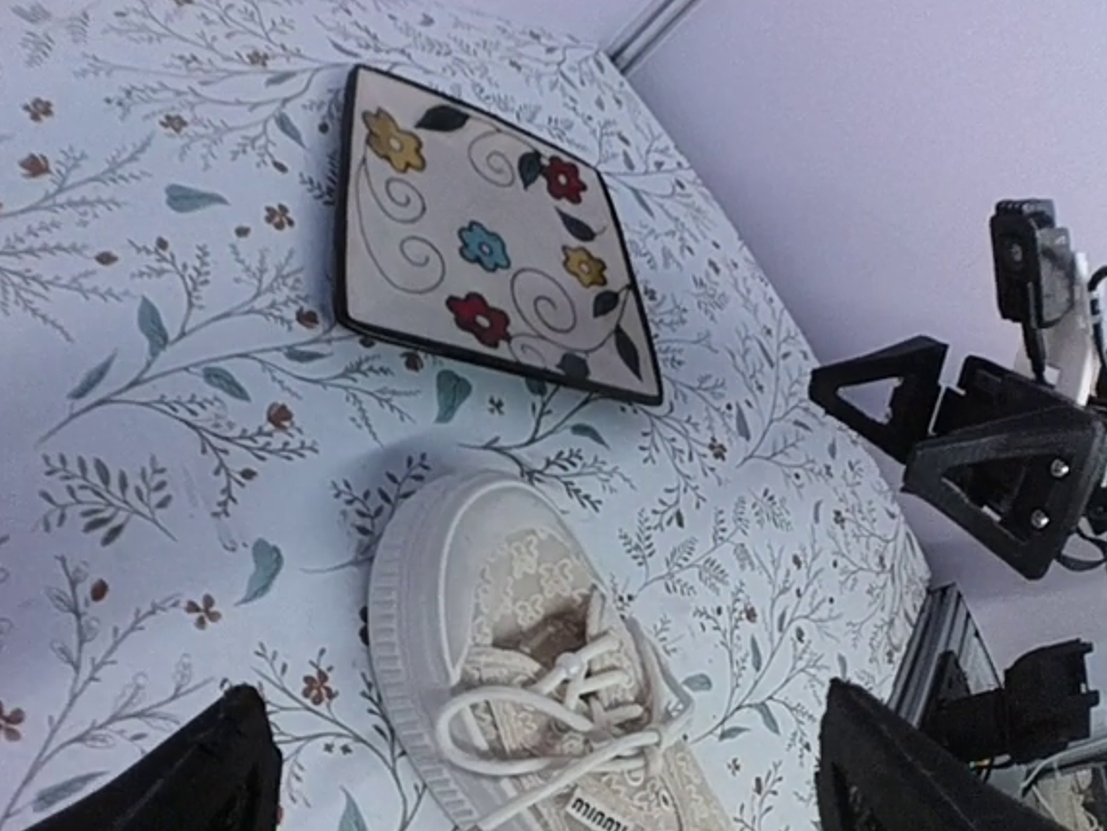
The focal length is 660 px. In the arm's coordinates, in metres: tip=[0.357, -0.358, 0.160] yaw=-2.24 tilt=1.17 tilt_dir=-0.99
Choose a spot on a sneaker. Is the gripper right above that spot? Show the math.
Sneaker: at (539, 716)
Spot straight below the gripper: (281, 753)
Offset right in the picture ≈ 0.074 m
Offset up in the picture ≈ 0.021 m
Picture right, in the arm's axes = (cos(yaw), sin(yaw)) = (cos(-2.24), sin(-2.24)) = (-0.620, -0.784)
Picture up, in the arm's axes = (-sin(yaw), cos(yaw)) = (0.784, -0.620)
Move = offset right · picture right + offset up · picture up = 0.074 · (-0.620, -0.784) + 0.021 · (0.784, -0.620) = (-0.029, -0.071) m
Goal = tip + move = (0.357, -0.358) + (-0.029, -0.071) = (0.328, -0.429) m
Length of the move = √((-0.029)² + (-0.071)²) = 0.077 m
Lined up (within 0.02 m)? 0.077 ≥ 0.02, so no
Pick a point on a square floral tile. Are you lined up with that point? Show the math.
Square floral tile: at (480, 240)
Spot straight below the gripper: (281, 753)
Offset right in the picture ≈ 0.055 m
Offset up in the picture ≈ 0.279 m
Picture right, in the arm's axes = (cos(yaw), sin(yaw)) = (cos(-2.24), sin(-2.24)) = (-0.620, -0.784)
Picture up, in the arm's axes = (-sin(yaw), cos(yaw)) = (0.784, -0.620)
Move = offset right · picture right + offset up · picture up = 0.055 · (-0.620, -0.784) + 0.279 · (0.784, -0.620) = (0.185, -0.216) m
Goal = tip + move = (0.357, -0.358) + (0.185, -0.216) = (0.542, -0.574) m
Length of the move = √(0.185² + (-0.216)²) = 0.284 m
Lined up (within 0.02 m)? 0.284 ≥ 0.02, so no
